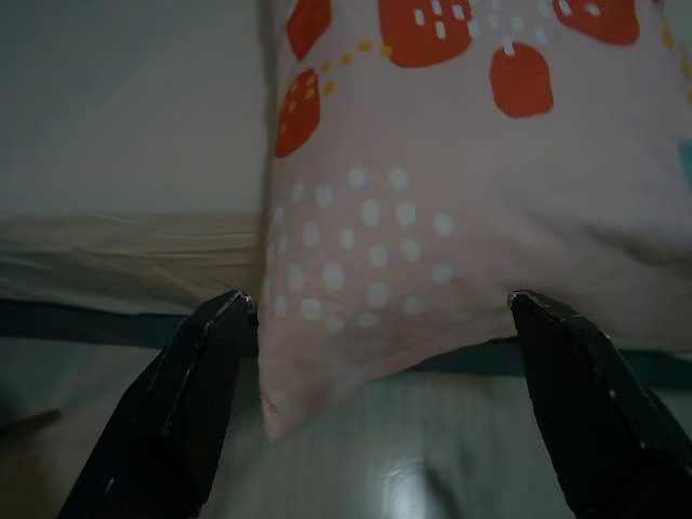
The range from the camera to the point at (x=468, y=47) is 12.0 inches.
The photo places the point at (x=638, y=47) at a depth of 12.4 inches.
The depth of the point at (x=316, y=484) is 27.7 inches.
